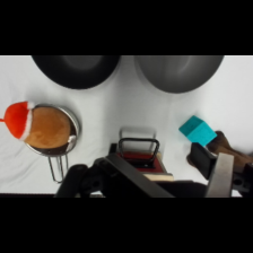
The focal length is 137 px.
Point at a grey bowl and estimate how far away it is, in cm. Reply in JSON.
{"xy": [179, 73], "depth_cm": 33.3}
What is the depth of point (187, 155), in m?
0.410
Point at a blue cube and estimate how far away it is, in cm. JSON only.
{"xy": [198, 130], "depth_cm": 33.2}
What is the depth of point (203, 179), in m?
0.445
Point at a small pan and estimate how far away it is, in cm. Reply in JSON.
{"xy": [59, 150], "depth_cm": 34.6}
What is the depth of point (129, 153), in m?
0.387
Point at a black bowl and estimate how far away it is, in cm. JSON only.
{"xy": [76, 70], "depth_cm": 32.0}
